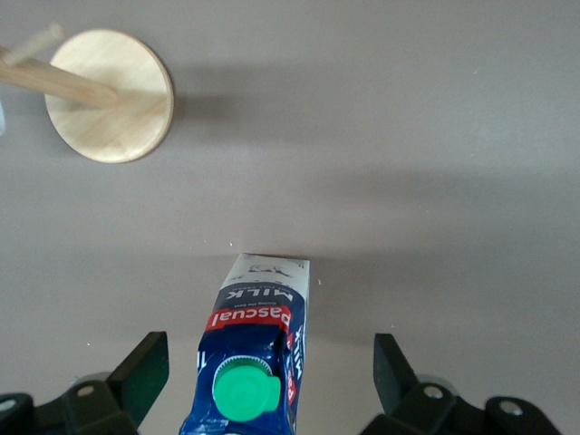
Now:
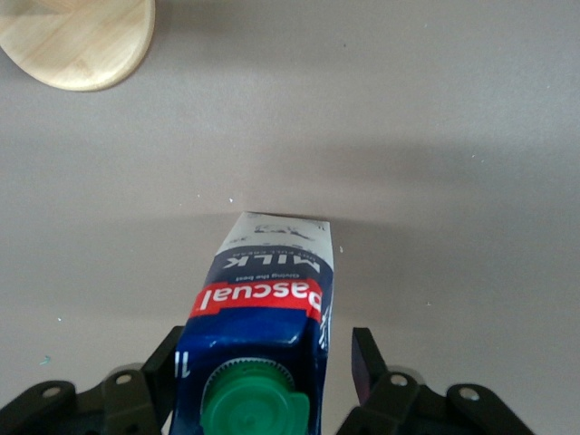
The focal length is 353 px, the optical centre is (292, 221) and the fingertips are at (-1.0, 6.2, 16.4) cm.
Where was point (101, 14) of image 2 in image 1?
[133, 109]
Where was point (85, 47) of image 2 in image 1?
[121, 132]
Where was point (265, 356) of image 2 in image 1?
[253, 355]
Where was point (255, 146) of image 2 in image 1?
[249, 202]
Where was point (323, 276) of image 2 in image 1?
[294, 304]
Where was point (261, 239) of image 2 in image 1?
[253, 277]
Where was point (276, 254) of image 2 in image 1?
[263, 288]
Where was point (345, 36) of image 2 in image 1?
[317, 121]
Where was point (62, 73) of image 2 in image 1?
[103, 151]
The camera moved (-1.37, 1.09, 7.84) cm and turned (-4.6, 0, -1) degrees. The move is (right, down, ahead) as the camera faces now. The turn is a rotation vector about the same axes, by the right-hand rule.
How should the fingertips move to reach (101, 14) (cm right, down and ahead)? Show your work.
In image 1: (133, 109)
Lens distortion: small
With the camera's turn undone = (133, 109) rotated by (4.6, 0, 1) degrees = (131, 74)
Shift in y = 74 − 14 = 60 px
Pixels from centre = 74 − 221 = -147 px
Depth = (focal length × move down − pixels from centre × move ahead) ÷ shift = (353 × 1.09 − (-147) × 7.84) ÷ 60 = (384.77 − (-1152.48)) ÷ 60 = 1537.25 ÷ 60 = 25.6 cm
Right of the camera ≈ -14.1 cm
Down from the camera ≈ -15.1 cm
Offset = (right, down, depth) − fingertips = (-14.1, -15.1, 25.6) − (-1.0, 6.2, 16.4) = (-13.1, -21.3, 9.2) cm
Between the fingers? no
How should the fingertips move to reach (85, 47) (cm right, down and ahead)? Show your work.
In image 1: (121, 132)
Lens distortion: small
With the camera's turn undone = (121, 132) rotated by (4.6, 0, 1) degrees = (119, 98)
Shift in y = 98 − 47 = 51 px
Pixels from centre = 98 − 221 = -123 px
Depth = (focal length × move down − pixels from centre × move ahead) ÷ shift = (353 × 1.09 − (-123) × 7.84) ÷ 51 = (384.77 − (-964.32)) ÷ 51 = 1349.09 ÷ 51 = 26.5 cm
Right of the camera ≈ -15.8 cm
Down from the camera ≈ -13.2 cm
Offset = (right, down, depth) − fingertips = (-15.8, -13.2, 26.5) − (-1.0, 6.2, 16.4) = (-14.8, -19.4, 10.1) cm
Between the fingers? no
